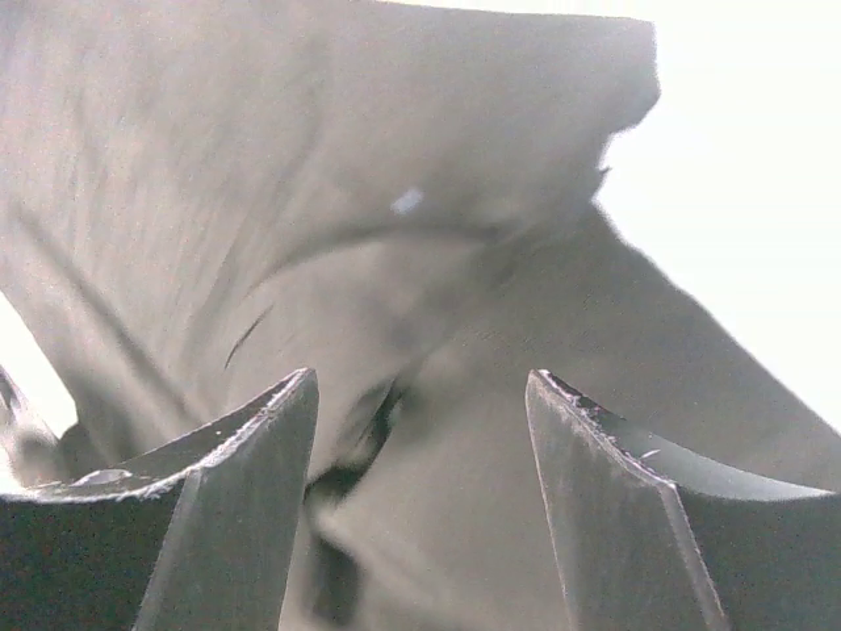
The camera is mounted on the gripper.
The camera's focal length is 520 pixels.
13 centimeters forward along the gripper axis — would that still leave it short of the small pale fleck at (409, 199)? No
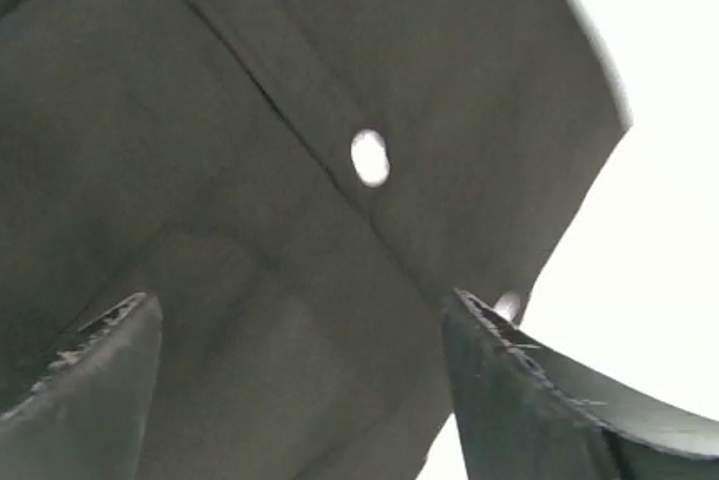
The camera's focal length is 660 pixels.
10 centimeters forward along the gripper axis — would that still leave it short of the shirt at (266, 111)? No
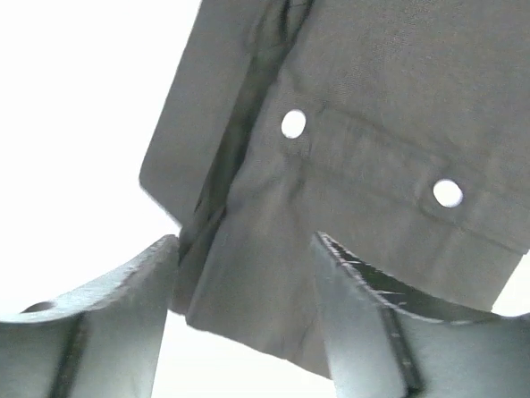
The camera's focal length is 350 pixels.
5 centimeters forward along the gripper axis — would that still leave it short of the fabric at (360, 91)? Yes
